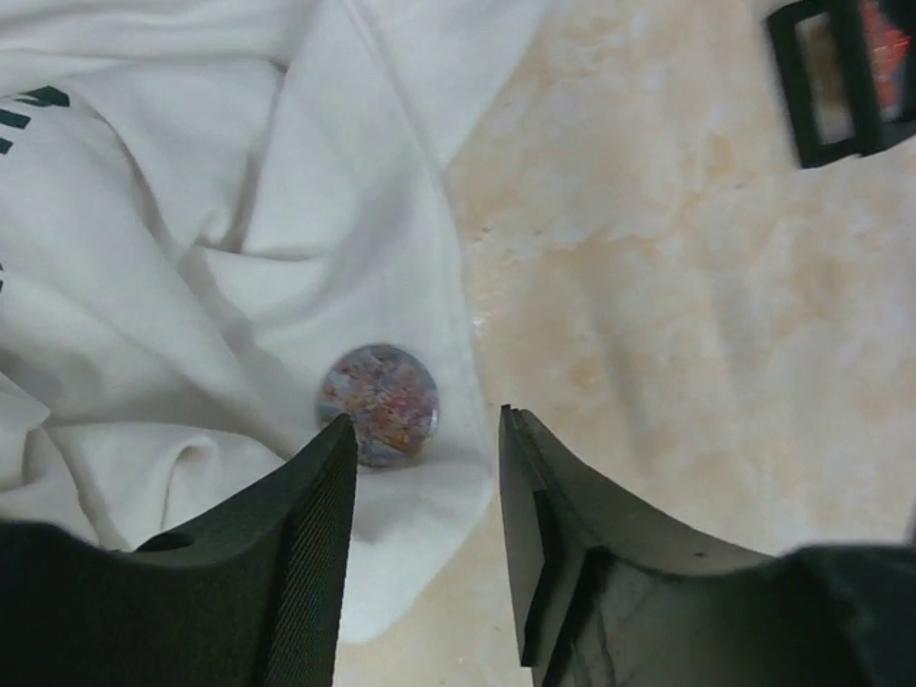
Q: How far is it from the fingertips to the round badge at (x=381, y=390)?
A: about 8.0 centimeters
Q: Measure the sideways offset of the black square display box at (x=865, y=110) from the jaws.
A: 17.3 centimeters to the right
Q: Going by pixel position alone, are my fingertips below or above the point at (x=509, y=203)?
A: below
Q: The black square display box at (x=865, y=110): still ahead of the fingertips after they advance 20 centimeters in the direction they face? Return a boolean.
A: false
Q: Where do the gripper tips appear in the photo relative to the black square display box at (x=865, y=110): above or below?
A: below
